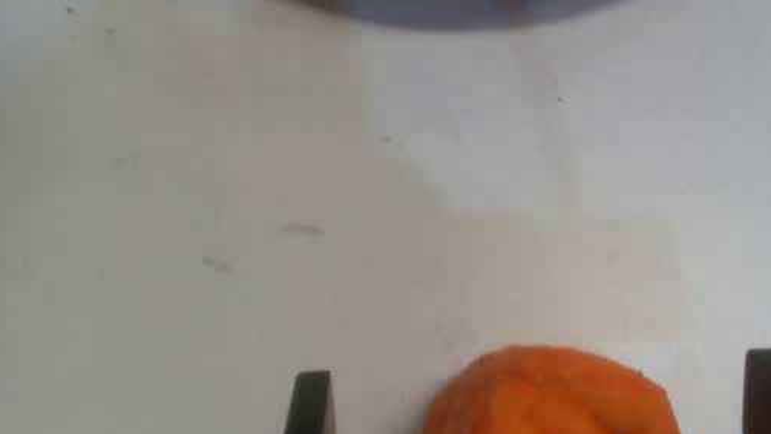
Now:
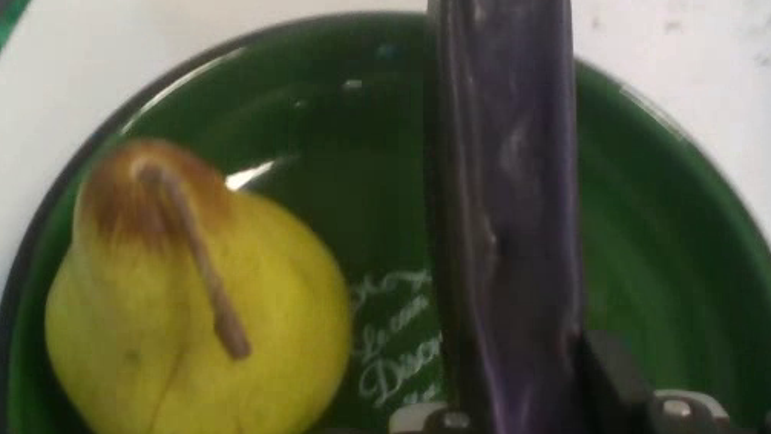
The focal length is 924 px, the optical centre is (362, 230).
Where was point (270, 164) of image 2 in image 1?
out of view
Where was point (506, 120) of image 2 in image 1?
out of view
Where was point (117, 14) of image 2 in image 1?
out of view
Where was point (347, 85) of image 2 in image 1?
out of view
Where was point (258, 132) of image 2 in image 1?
out of view
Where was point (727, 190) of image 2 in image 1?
out of view
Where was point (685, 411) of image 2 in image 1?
out of view
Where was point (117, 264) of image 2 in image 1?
out of view
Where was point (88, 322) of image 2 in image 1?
out of view
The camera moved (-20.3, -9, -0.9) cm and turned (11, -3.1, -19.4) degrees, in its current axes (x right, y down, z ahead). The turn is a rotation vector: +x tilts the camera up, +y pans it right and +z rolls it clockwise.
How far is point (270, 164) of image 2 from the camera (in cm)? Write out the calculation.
Match in image 1: out of view, so can't triangulate
Depth by eye ≈ 30.1 cm
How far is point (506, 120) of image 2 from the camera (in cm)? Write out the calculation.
Match in image 1: out of view, so can't triangulate
Depth by eye ≈ 19.0 cm
